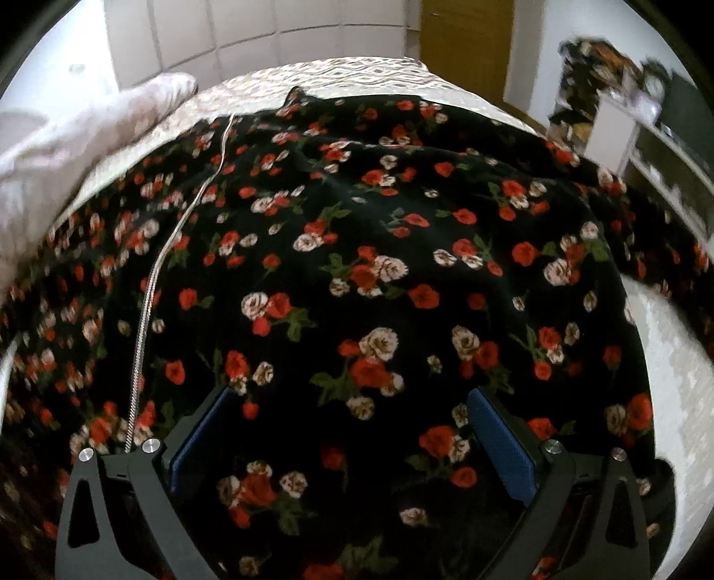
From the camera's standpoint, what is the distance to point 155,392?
10.3 centimetres

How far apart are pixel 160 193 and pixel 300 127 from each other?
0.535ft

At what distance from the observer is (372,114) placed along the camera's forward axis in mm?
216

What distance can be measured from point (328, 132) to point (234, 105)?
46.4 centimetres

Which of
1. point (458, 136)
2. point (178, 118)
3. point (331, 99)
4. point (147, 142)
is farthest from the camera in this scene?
point (178, 118)

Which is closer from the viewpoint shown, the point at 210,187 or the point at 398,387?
the point at 398,387

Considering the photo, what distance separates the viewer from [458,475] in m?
0.08

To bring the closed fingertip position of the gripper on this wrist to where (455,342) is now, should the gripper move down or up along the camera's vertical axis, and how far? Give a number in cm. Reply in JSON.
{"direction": "up", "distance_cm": 2.1}

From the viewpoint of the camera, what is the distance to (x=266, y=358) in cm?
11.2

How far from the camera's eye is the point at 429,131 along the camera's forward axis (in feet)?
0.66

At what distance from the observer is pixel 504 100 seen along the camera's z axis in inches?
78.39

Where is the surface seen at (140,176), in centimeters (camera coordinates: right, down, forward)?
(-23.3, -14.3, 20.9)

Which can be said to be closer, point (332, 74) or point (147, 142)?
point (147, 142)

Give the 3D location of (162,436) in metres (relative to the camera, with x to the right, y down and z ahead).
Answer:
(-0.082, 0.056, 0.088)

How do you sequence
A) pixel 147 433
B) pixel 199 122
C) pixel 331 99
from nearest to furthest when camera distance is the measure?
pixel 147 433, pixel 331 99, pixel 199 122

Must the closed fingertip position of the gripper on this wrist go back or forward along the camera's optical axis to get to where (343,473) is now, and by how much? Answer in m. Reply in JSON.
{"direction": "back", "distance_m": 0.045}

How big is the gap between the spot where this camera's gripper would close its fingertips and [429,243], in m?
0.08

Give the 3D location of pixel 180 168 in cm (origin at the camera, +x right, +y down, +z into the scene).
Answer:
(-18.2, -14.7, 22.4)

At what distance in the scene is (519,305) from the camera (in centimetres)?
11.7

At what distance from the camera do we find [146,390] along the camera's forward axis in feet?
0.34

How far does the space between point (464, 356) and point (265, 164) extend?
204 mm

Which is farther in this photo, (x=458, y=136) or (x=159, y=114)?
(x=159, y=114)

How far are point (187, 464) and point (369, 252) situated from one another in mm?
122

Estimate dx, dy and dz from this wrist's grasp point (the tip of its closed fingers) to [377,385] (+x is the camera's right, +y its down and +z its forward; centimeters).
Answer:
(0.9, -0.6, -2.7)

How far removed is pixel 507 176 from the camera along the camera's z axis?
13.9cm

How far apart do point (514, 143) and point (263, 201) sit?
0.655 ft

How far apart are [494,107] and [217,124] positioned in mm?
474
